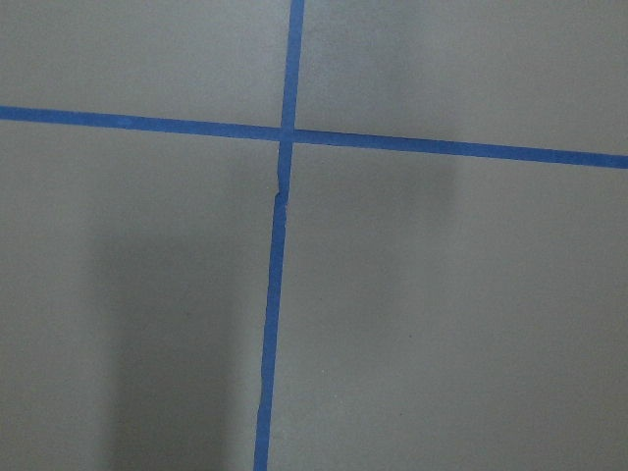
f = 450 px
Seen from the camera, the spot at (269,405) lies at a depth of 34 centimetres.
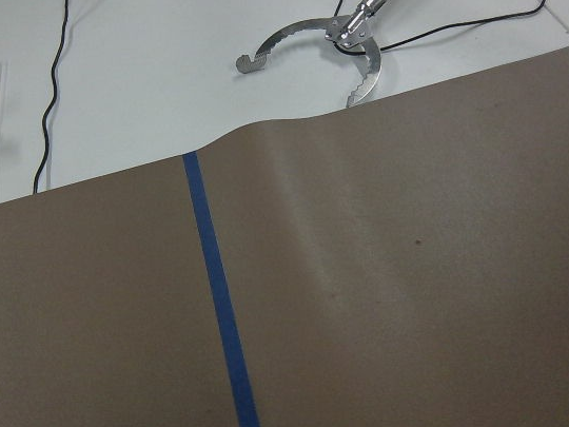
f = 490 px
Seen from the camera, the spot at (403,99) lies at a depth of 35 centimetres.
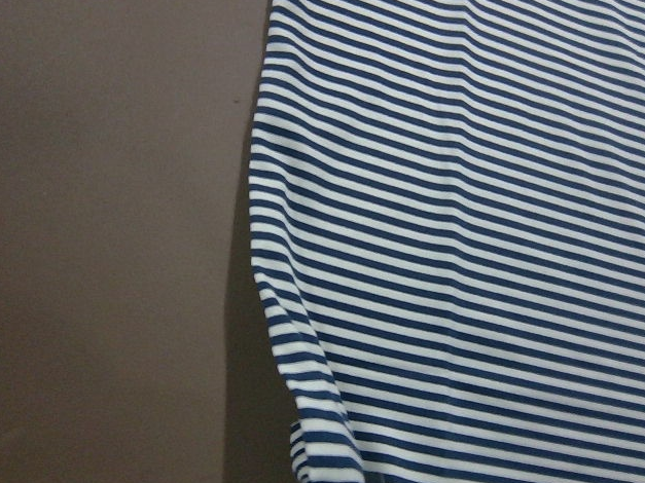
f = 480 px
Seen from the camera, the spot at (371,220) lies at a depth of 20 centimetres.
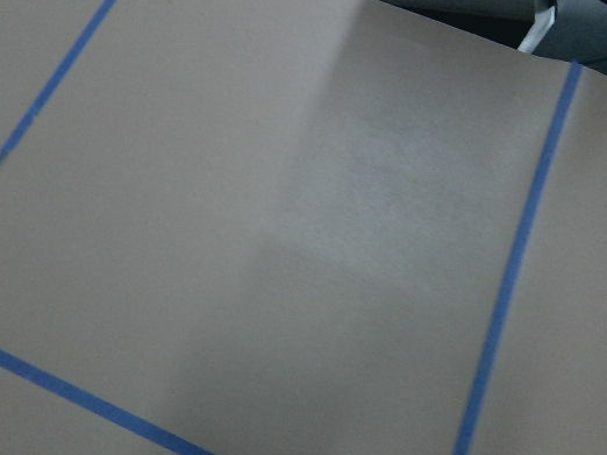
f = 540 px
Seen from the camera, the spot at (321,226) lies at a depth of 41 centimetres.
